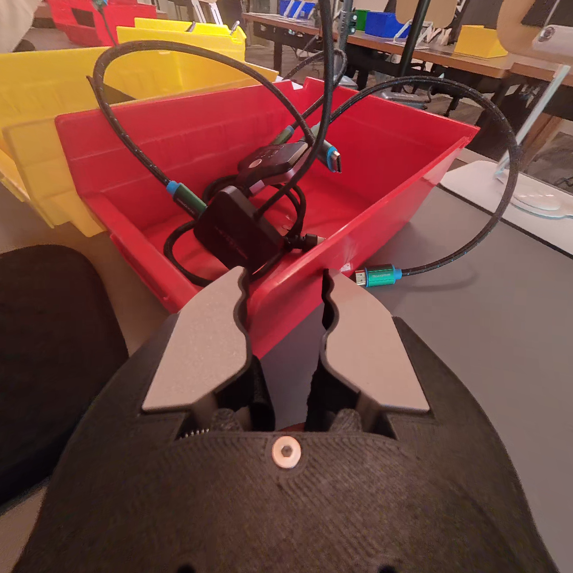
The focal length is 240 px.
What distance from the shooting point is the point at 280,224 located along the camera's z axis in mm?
264

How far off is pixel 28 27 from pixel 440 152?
0.877 m

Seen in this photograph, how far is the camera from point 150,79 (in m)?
0.400

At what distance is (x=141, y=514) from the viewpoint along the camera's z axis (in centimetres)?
4.1

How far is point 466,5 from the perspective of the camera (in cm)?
187.4

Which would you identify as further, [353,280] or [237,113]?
[237,113]

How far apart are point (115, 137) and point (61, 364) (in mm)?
171

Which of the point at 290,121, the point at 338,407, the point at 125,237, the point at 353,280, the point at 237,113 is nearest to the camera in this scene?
the point at 338,407

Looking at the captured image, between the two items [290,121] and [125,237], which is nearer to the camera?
[125,237]

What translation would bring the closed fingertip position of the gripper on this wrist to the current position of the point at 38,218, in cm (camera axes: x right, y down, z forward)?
(-26.2, -6.4, 11.0)

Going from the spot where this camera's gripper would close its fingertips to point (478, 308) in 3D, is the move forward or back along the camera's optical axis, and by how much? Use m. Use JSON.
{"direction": "forward", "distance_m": 0.078}

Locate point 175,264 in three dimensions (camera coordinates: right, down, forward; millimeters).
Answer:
(-89, -17, 193)

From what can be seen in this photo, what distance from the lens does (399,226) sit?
0.824 ft

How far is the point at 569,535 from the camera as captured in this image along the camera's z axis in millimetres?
129

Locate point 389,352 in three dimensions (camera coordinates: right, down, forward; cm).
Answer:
(3.3, 2.1, 7.8)

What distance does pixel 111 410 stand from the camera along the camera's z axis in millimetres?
61

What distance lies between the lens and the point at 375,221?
0.155 meters

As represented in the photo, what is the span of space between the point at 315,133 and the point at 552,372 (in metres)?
0.285

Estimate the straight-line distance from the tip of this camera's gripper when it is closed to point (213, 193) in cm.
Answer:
16.8

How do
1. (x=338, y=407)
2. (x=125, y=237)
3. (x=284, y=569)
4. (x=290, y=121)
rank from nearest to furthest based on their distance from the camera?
(x=284, y=569), (x=338, y=407), (x=125, y=237), (x=290, y=121)

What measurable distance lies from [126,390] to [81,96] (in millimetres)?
471

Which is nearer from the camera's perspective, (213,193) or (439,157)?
(439,157)

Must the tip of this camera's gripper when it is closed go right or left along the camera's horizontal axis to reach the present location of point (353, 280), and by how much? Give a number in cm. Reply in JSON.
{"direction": "right", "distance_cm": 6.1}

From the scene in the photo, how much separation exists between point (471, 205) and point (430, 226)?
0.097m

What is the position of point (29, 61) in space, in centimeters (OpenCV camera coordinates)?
(-30.6, -26.9, 28.7)

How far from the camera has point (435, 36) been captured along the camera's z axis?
153.9 cm

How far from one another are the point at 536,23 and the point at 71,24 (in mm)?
1299
